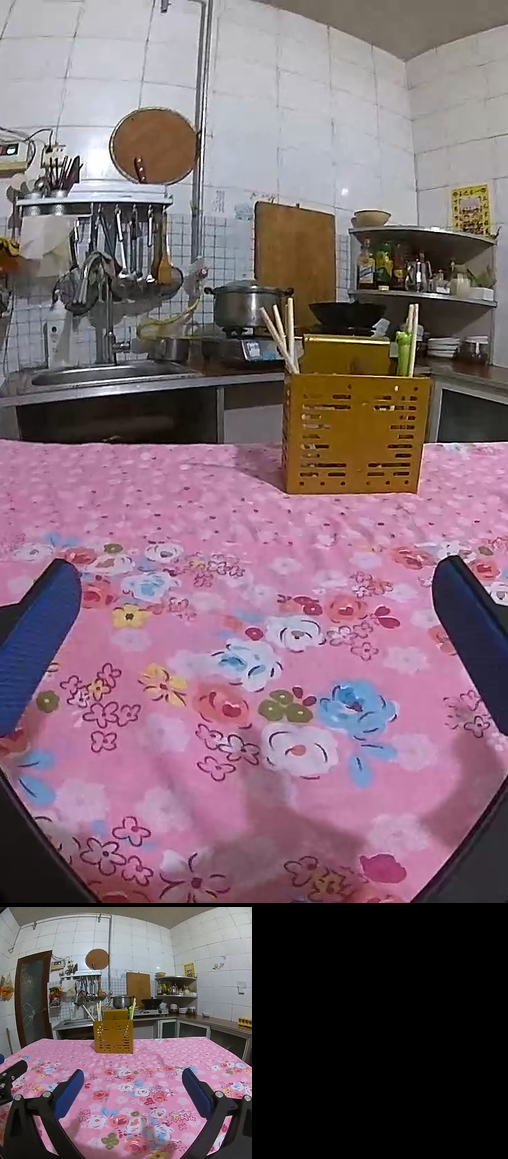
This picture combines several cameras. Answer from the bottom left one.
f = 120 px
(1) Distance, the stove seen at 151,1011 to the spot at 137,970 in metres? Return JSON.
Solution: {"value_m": 0.85}
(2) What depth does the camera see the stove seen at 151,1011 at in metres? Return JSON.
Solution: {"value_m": 1.46}
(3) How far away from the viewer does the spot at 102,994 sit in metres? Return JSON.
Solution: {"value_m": 1.62}
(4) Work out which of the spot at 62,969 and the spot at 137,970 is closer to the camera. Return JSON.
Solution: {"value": "spot at 62,969"}
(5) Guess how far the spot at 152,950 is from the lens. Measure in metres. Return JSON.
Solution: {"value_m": 1.81}
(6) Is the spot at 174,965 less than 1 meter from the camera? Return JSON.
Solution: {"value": false}
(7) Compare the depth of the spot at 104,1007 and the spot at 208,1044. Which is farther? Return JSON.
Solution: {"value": "spot at 104,1007"}
